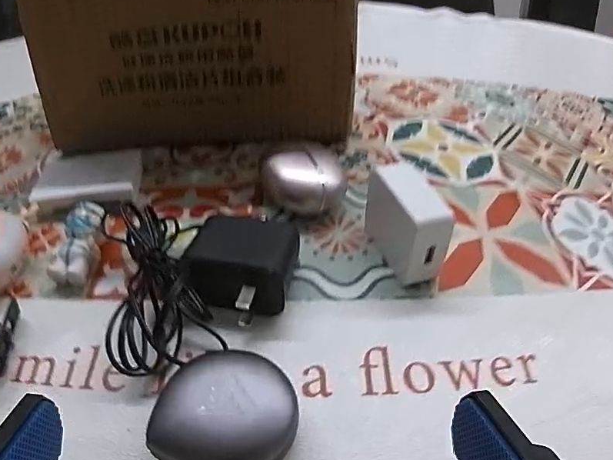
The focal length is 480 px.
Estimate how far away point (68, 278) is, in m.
0.243
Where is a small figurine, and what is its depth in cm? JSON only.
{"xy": [79, 239], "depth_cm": 25.0}
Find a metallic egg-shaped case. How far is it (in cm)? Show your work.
Position in the image: (304, 181)
Edges: (263, 189), (344, 177)
Size in pixels = sqrt((344 - 263)^2 + (189 - 177)^2) = 82 px
Real size ≈ 4.8 cm
Distance from the camera = focal length * real size / size in pixels = 480 * 4.8 / 82 = 28.1 cm
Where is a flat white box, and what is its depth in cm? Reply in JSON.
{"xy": [91, 181], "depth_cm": 29.6}
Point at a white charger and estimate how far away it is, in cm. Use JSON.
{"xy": [410, 216], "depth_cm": 21.2}
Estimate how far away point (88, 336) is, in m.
0.225
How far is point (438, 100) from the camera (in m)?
0.390
